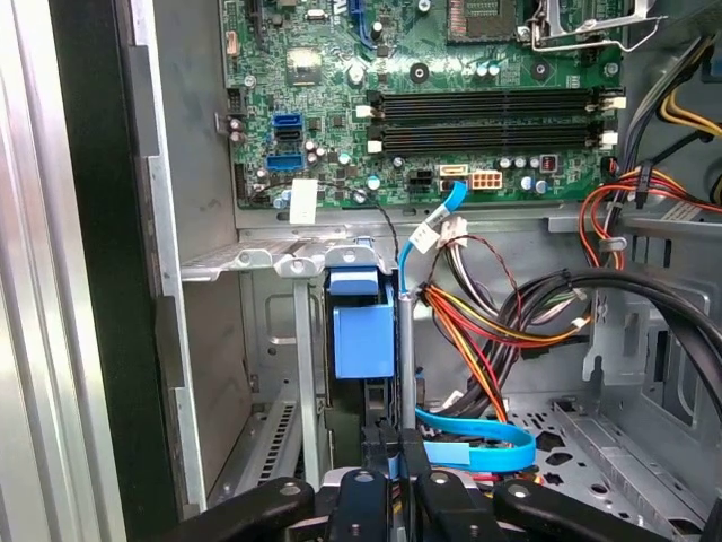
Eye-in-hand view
Operator: Looking at this photo, would you say pixel (258, 288) is nearer to the camera than pixel (339, 440)?
Robot: No.
Operator: From this vantage point, how far off is pixel (263, 299), in centimetres? A rough figure will do.
Robot: 31 cm.
Operator: what depth is pixel (376, 313) at
Answer in centimetres. A rough figure will do.
Robot: 16 cm.
